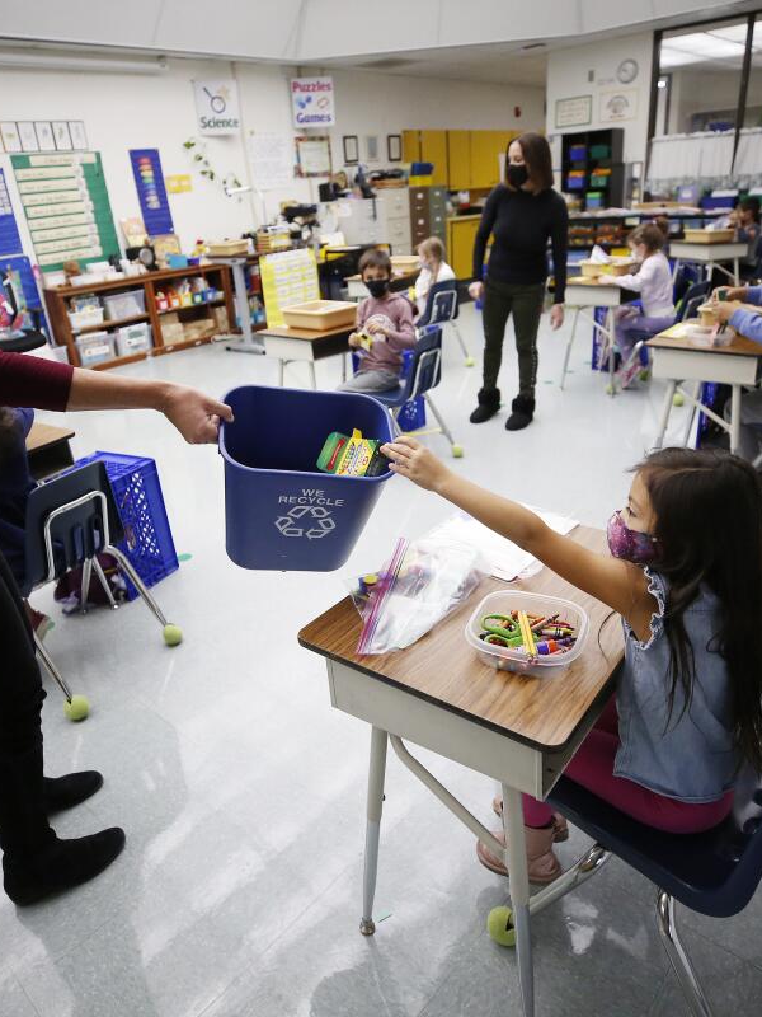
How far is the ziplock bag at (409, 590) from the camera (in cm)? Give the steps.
Edges: (359, 653), (474, 550)
Actual span ≈ 30.5 cm
Span in the image = √((474 - 359)² + (653 - 550)²) = 154 px
Focal length ≈ 700 px
Distance = focal length · actual span / span in the image = 700 · 30.5 / 154 = 138.6 cm
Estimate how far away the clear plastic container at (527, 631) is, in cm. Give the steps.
Edges: (464, 631), (588, 631)
Actual span ≈ 22.2 cm
Span in the image = 588 - 464 = 124 px
Distance = focal length · actual span / span in the image = 700 · 22.2 / 124 = 125.3 cm
